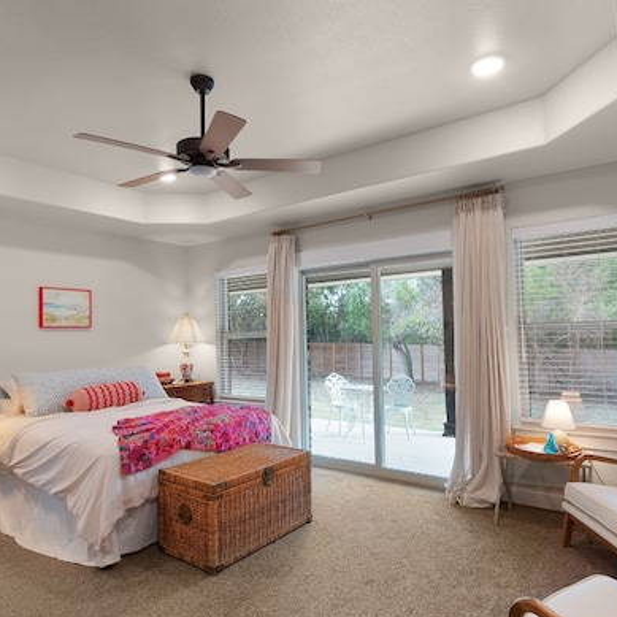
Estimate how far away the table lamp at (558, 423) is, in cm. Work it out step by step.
Edges: (555, 398), (560, 452)
Physical span ≈ 37.7 cm
Span in the image = sqrt((560 - 555)^2 + (452 - 398)^2) = 54 px
Focal length ≈ 470 px
Distance from the camera = focal length * physical span / span in the image = 470 * 37.7 / 54 = 328.1 cm
